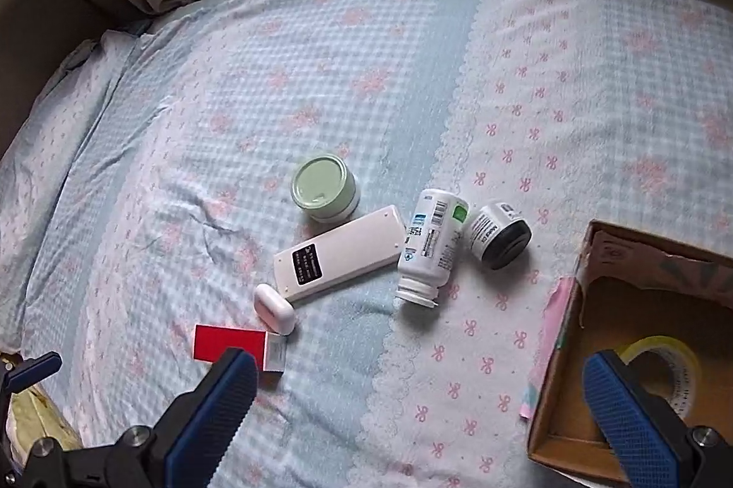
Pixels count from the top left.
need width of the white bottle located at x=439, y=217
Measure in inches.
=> Best guess: 1.9 in.
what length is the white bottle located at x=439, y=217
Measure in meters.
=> Looks like 0.106 m.
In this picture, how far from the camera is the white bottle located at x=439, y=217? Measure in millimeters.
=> 354 mm.
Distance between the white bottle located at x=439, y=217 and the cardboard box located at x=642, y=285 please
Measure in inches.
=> About 7.8 in, straight-line.
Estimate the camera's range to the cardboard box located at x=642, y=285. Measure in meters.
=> 0.307 m from the camera.
